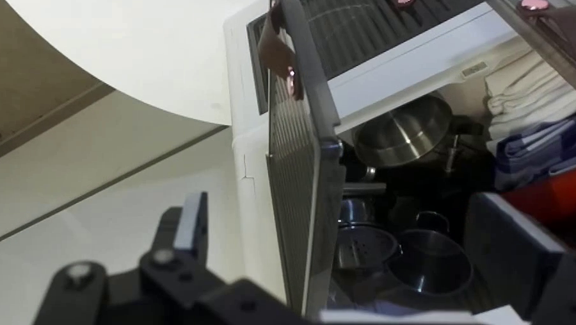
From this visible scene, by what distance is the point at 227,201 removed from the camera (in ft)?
3.129

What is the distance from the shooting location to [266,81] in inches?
22.07

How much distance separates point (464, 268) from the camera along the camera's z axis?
1.711ft

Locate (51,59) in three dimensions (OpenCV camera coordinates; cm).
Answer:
(-79.4, -34.7, 150.8)

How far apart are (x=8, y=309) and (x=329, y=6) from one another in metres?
1.100

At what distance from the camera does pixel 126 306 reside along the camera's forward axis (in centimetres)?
10.8

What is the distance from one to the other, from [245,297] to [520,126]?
40.4cm

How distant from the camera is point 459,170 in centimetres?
48.6

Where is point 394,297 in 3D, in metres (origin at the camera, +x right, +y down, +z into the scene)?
(0.122, 0.157, 0.560)

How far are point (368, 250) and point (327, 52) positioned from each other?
0.221 metres

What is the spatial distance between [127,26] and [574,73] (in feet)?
1.994

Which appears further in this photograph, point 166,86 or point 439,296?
point 166,86

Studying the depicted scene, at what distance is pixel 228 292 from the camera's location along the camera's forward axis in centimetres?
9.6

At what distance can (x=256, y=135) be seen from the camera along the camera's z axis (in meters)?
0.508

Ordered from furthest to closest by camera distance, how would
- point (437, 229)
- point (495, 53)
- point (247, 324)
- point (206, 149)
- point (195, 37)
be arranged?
point (206, 149), point (195, 37), point (437, 229), point (495, 53), point (247, 324)

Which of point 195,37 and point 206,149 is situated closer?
point 195,37

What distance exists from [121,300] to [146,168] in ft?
3.626

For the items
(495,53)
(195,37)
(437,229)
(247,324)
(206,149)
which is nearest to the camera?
(247,324)

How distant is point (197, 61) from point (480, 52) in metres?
0.470

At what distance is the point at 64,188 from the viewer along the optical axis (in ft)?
4.343

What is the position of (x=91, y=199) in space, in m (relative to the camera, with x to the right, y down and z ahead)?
(-0.525, 0.100, 1.217)

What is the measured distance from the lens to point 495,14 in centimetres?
41.6

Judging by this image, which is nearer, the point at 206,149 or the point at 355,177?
the point at 355,177
